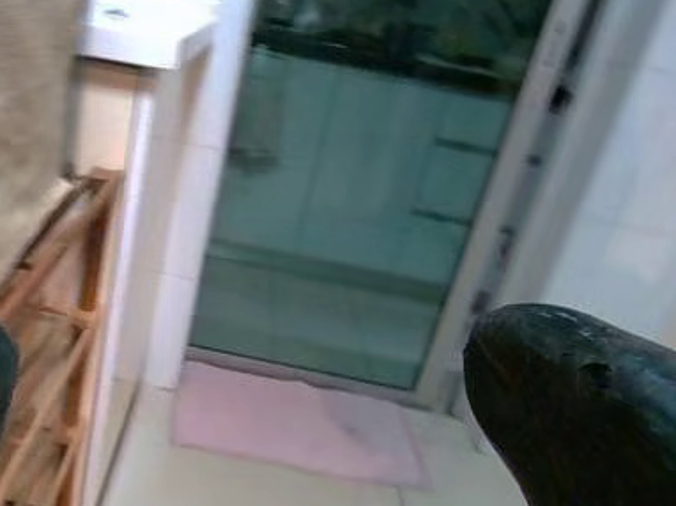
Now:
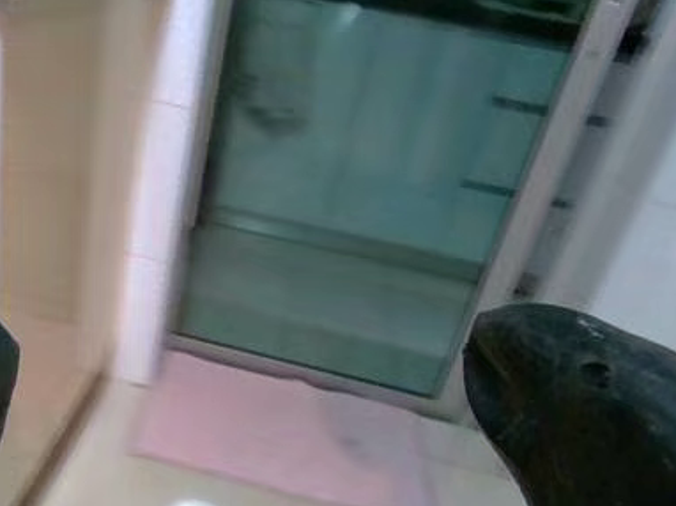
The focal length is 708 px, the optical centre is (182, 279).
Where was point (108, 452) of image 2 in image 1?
[152, 446]
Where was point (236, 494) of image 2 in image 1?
[265, 471]
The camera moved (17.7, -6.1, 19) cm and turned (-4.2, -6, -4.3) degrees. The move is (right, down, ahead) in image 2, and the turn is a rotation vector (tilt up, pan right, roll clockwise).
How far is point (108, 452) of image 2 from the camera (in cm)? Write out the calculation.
In image 1: (152, 446)
Lens distortion: small
With the camera's turn undone = (152, 446) rotated by (4.2, 6, 4.3) degrees = (216, 392)
Shift in x = 216 - 108 = 108 px
Pixels from centre = 216 - 182 = 34 px
Depth = (focal length · move right - pixels from centre · move ahead) / shift = (708 · 17.7 - 34 · 19) / 108 = (12531.6 - 646) / 108 = 11885.6 / 108 = 110.1 cm
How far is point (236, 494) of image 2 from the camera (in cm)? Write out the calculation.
In image 1: (265, 471)
Lens distortion: small
With the camera's turn undone = (265, 471) rotated by (4.2, 6, 4.3) degrees = (326, 427)
Shift in x = 326 - 236 = 90 px
Pixels from centre = 326 - 182 = 144 px
Depth = (focal length · move right - pixels from centre · move ahead) / shift = (708 · 17.7 - 144 · 19) / 90 = (12531.6 - 2736) / 90 = 9795.6 / 90 = 108.8 cm
